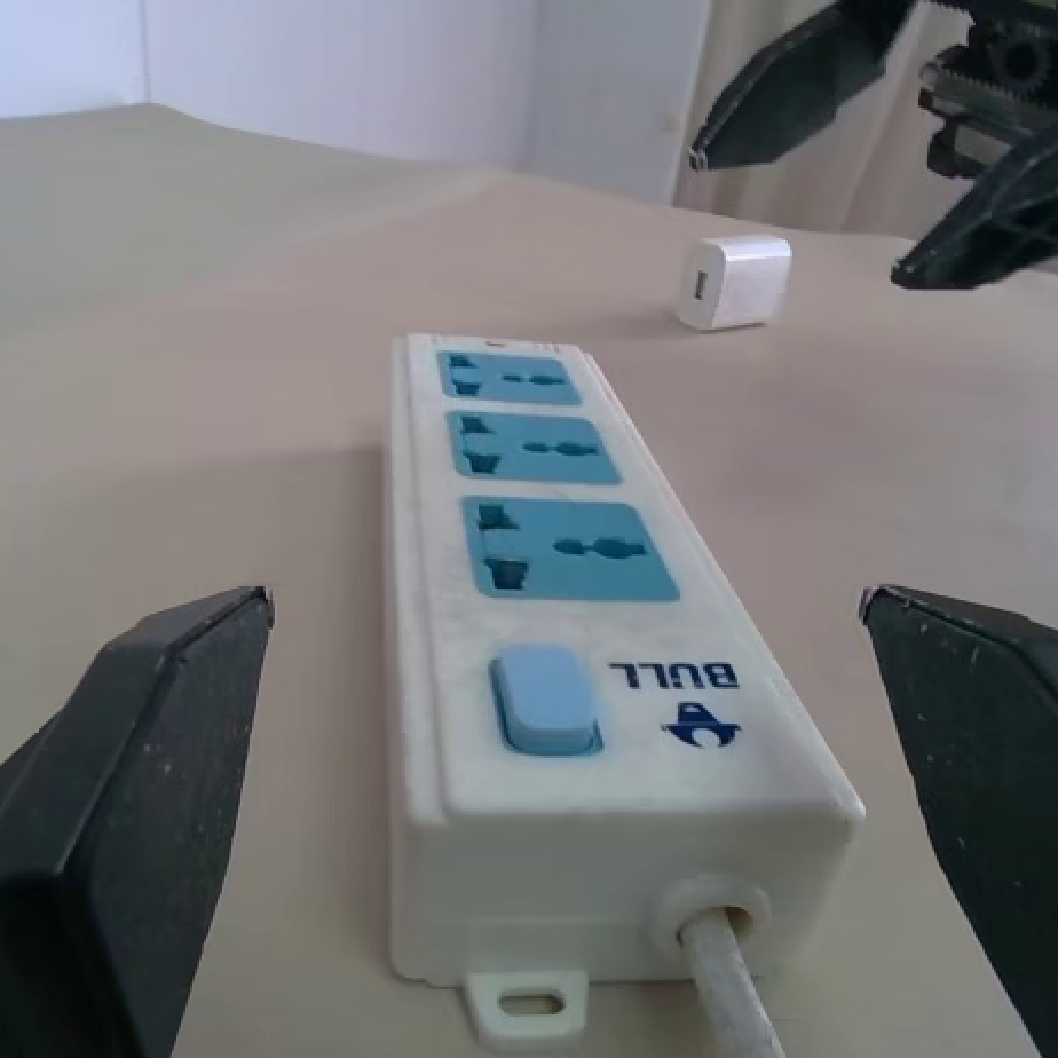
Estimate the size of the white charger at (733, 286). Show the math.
Actual span ≈ 3.9 cm
Edge pixels: (733, 237), (733, 328)
Apparent span = 328 - 237 = 91 px
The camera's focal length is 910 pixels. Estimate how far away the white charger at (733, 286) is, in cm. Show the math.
Depth = focal length * actual span / apparent span = 910 * 3.9 / 91 = 39.0 cm
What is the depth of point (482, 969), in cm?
12.3
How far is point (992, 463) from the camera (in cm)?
30.7
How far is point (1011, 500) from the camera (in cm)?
28.3
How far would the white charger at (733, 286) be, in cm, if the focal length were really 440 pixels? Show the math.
Depth = focal length * actual span / apparent span = 440 * 3.9 / 91 = 18.9 cm
